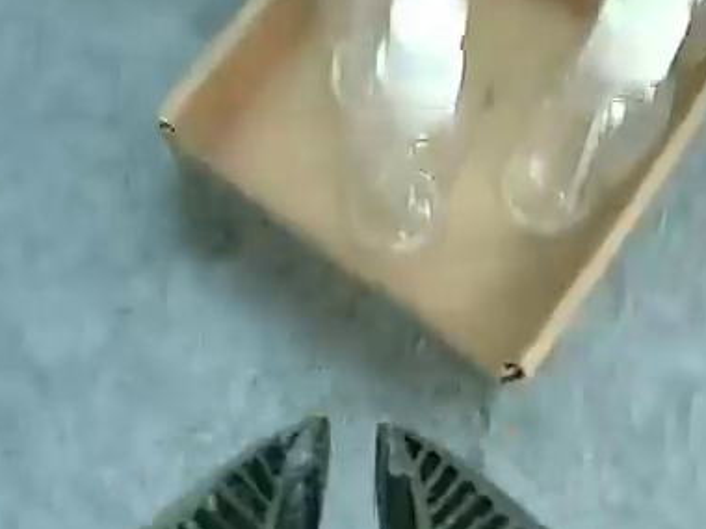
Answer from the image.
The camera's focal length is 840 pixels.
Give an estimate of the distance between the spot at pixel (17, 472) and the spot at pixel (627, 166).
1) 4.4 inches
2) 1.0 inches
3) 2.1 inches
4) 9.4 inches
4
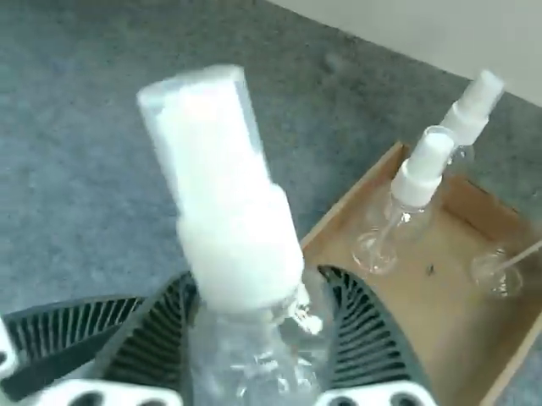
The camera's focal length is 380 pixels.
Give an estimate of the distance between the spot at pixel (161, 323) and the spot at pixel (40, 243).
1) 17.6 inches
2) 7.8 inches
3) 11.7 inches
3
